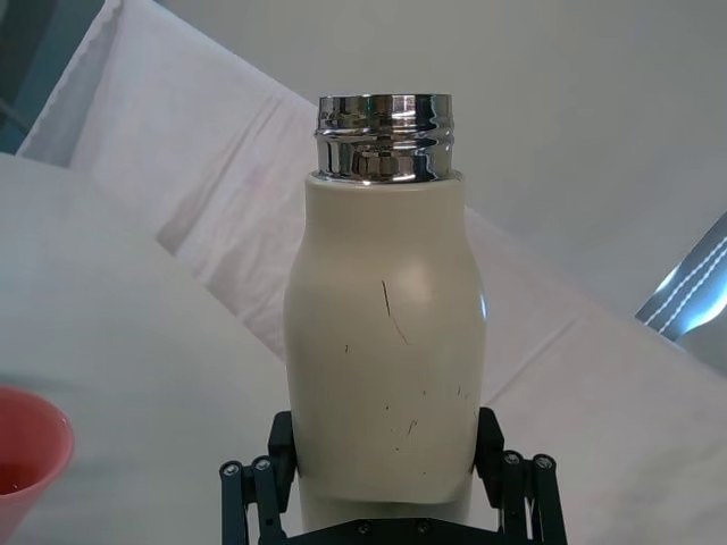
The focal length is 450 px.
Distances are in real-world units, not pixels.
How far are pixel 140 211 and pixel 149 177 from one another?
0.204 ft

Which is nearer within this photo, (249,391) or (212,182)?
(249,391)

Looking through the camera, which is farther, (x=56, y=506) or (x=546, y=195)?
(x=546, y=195)

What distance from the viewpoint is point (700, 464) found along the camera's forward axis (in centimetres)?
47.9

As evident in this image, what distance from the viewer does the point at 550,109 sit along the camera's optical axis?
2.562 ft

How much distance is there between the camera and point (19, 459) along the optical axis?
0.752ft

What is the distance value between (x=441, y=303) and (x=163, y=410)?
0.356m

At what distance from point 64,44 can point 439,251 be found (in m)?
1.215

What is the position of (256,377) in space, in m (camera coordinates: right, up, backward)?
(-0.133, -0.118, -0.536)

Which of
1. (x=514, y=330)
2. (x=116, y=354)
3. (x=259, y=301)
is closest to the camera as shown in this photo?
(x=116, y=354)

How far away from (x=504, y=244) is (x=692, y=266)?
35.0 centimetres

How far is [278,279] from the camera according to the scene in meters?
0.678

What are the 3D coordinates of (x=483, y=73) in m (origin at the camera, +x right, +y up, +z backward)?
(0.215, 0.383, -0.825)

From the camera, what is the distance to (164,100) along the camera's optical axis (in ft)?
2.531

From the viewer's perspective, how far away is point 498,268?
56.0 cm

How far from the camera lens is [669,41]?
71.5 cm

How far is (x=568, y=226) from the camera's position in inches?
30.25

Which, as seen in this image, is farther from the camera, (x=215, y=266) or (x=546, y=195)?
(x=546, y=195)

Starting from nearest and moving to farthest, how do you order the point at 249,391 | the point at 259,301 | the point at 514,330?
1. the point at 249,391
2. the point at 514,330
3. the point at 259,301

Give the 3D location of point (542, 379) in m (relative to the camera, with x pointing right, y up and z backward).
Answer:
(0.210, -0.121, -0.535)

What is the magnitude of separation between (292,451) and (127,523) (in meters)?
0.210

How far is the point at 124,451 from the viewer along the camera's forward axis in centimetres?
33.6

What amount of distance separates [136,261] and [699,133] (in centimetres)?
86.7
